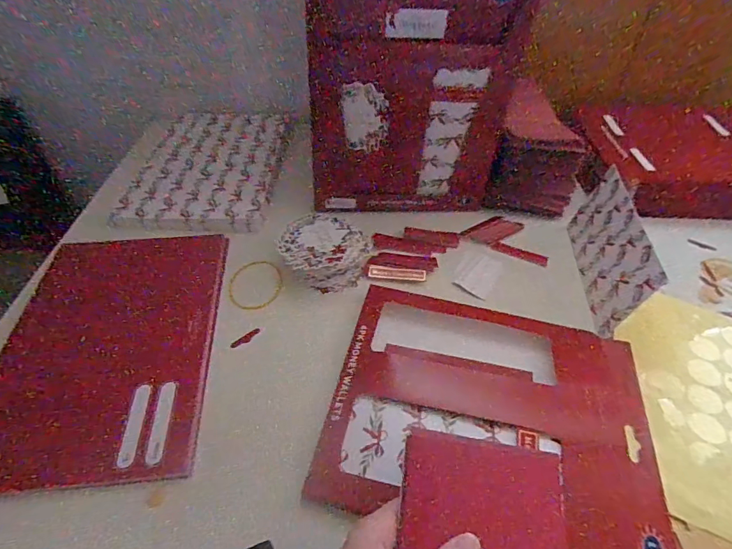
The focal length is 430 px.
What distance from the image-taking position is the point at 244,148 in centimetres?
59.3

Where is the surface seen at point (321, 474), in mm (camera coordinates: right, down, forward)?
(-31, 138, 294)

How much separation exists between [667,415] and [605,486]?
8.6 centimetres

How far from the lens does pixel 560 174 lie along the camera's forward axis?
0.518m

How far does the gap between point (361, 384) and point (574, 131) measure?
1.407 feet

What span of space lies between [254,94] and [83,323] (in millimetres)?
485

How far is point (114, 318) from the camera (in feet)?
1.043

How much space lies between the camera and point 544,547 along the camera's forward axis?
0.250 metres

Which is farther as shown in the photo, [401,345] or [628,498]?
[401,345]

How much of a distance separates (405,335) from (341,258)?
96 mm

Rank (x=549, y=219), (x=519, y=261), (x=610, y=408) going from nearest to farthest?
(x=610, y=408) < (x=519, y=261) < (x=549, y=219)

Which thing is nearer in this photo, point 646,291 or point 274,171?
point 646,291

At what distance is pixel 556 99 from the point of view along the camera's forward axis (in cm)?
55.0

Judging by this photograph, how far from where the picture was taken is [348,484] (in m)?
0.290

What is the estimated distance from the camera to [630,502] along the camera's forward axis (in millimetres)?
295

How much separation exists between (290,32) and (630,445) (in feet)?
2.235

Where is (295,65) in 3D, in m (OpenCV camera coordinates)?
(-0.113, -0.329, 0.670)

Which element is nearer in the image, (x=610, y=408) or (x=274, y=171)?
(x=610, y=408)

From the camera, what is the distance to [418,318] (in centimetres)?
39.4

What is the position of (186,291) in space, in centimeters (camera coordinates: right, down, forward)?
(-16.8, 1.6, 39.3)

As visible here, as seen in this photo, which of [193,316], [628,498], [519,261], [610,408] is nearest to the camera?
[628,498]

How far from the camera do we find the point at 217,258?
0.446 m

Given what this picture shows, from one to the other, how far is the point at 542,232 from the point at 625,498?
29.5cm
